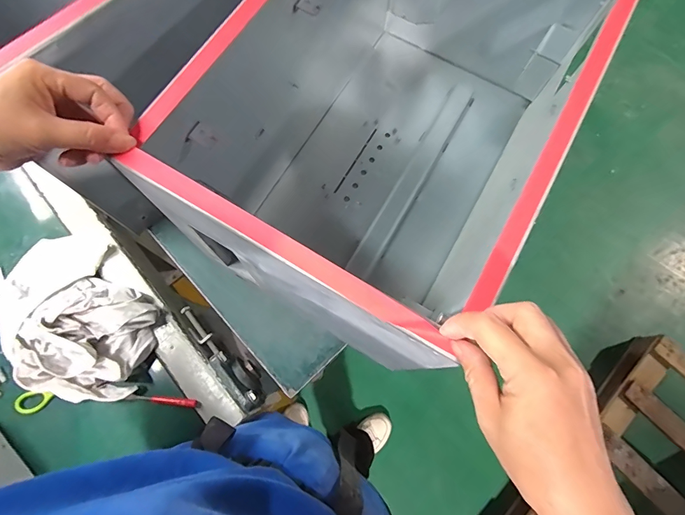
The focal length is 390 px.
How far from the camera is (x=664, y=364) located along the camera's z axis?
3.855 ft

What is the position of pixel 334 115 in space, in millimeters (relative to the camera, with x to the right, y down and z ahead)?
(-14, -246, 677)

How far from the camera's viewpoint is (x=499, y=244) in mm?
290

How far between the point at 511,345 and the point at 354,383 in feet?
3.587

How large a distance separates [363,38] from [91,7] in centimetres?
46.3

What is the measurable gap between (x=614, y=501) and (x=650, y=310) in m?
1.458

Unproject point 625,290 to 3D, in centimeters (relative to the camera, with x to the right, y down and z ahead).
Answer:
(98.1, 11.4, 135.9)

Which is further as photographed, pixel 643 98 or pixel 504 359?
pixel 643 98

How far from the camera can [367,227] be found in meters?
0.604

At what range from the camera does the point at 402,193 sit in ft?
2.021

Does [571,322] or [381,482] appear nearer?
[381,482]

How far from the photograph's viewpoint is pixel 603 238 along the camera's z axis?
4.726ft

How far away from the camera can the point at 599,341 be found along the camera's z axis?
1393 millimetres

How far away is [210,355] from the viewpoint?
55.0 cm

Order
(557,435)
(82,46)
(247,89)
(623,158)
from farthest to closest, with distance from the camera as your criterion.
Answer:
1. (623,158)
2. (247,89)
3. (82,46)
4. (557,435)

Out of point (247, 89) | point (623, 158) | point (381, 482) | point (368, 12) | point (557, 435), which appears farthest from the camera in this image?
point (623, 158)

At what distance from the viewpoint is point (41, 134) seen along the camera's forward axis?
258mm

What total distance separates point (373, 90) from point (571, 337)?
1.221 metres

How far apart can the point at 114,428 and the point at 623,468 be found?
126.1cm

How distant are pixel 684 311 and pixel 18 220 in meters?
1.827

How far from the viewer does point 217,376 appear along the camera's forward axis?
537mm

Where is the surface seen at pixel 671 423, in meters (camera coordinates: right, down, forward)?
(0.928, 0.467, 1.105)

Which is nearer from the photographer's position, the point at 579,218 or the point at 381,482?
the point at 381,482
